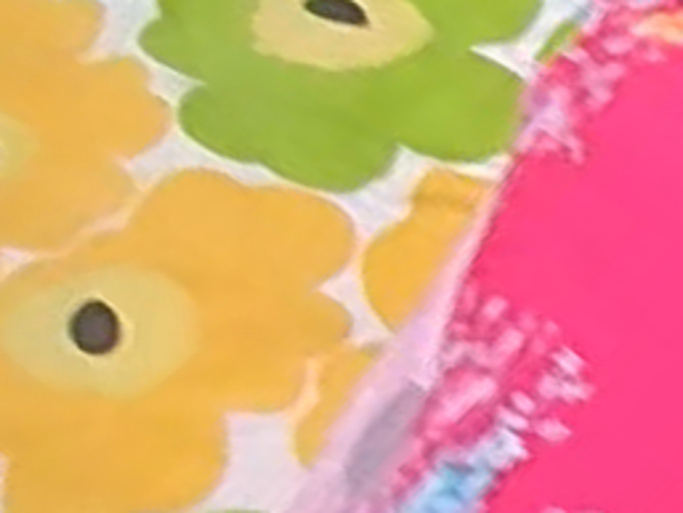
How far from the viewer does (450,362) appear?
85.3 centimetres

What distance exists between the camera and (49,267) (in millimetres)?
1180

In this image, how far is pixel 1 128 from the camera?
1.270 metres

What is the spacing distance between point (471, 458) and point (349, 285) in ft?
1.249

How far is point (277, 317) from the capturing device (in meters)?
1.146

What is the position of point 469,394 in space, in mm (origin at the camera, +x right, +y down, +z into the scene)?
(54, 59, 820)

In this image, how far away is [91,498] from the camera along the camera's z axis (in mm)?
1090

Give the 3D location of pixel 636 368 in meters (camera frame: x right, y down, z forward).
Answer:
(0.118, 0.045, 0.774)

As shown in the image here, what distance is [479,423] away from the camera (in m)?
0.792

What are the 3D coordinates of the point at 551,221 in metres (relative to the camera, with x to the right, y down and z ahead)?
(0.094, -0.016, 0.857)

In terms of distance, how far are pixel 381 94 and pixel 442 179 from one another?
14.2 centimetres

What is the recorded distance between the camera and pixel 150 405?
111.7 cm

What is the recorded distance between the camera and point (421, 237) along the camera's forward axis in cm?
117.3

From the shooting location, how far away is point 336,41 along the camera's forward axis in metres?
1.320

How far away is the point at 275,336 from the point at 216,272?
63 mm

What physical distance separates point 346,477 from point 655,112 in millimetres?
217

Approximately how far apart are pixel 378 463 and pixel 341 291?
0.298 m
